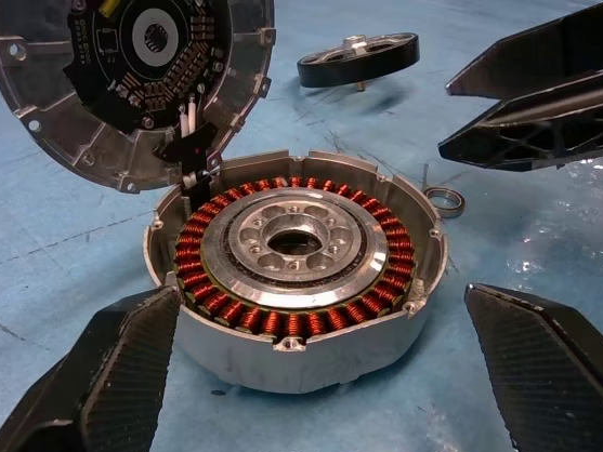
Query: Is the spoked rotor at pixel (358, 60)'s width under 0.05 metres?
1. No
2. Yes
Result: 2. Yes
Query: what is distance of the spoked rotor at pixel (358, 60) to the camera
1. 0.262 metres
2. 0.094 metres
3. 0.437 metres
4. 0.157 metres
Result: 1. 0.262 metres
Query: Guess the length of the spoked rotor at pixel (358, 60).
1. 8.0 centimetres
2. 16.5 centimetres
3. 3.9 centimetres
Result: 1. 8.0 centimetres
